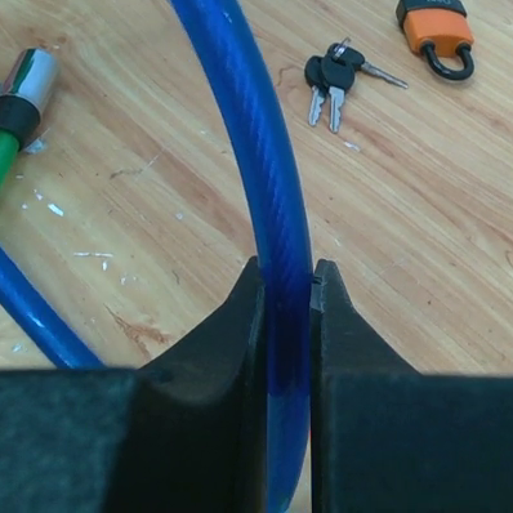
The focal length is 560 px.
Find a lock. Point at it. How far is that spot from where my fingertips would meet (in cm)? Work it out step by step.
Where the fingertips would meet: pixel (297, 273), depth ≈ 14.9 cm
Lock: pixel (432, 17), depth ≈ 36.9 cm
Forward = object depth − fingertip depth = 36.9 − 14.9 = 22.0 cm
Right of the fingertips ≈ 8.1 cm
Down from the fingertips ≈ -14.1 cm
Distance = √(forward² + right² + down²) = √(22.0² + 8.1² + (-14.1)²) = 27.4 cm
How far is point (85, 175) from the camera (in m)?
0.262
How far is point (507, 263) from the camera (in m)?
0.274
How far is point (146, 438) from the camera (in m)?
0.038
